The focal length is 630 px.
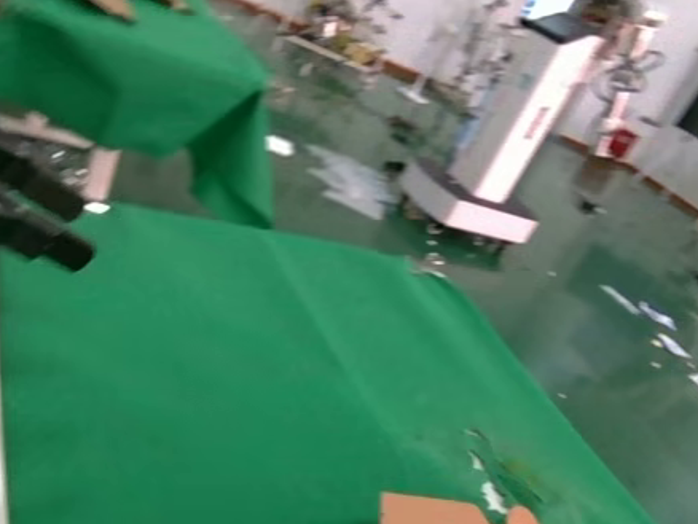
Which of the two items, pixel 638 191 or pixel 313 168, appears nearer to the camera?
pixel 313 168

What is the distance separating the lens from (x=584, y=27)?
8.889 feet

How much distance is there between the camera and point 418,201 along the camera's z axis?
10.289ft

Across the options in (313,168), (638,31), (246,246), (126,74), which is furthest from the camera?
(313,168)

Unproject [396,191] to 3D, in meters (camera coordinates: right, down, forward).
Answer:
(0.263, -0.385, 3.492)

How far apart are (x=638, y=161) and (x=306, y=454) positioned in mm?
6539

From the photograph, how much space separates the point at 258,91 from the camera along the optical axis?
1.378m

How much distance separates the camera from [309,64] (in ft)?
16.723

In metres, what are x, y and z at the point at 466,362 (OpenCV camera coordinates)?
(0.140, 0.120, 0.735)

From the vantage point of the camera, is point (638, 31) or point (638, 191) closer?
point (638, 31)

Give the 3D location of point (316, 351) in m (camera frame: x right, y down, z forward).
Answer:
(-0.032, 0.090, 0.625)

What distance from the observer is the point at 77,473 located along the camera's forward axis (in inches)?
15.61

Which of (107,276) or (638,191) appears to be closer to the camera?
(107,276)

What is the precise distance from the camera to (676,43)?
19.648ft

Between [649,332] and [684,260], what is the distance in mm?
1781

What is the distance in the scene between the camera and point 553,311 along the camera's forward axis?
9.833 ft

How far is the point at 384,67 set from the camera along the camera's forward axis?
5734mm

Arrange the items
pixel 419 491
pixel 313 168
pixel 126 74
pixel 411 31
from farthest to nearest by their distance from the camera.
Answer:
pixel 411 31, pixel 313 168, pixel 126 74, pixel 419 491

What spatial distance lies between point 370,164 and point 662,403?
2.028 metres

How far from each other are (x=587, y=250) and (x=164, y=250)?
12.215 feet

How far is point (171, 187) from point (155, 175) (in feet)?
0.259

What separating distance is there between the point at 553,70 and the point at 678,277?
7.469 feet

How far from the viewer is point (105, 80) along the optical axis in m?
1.162
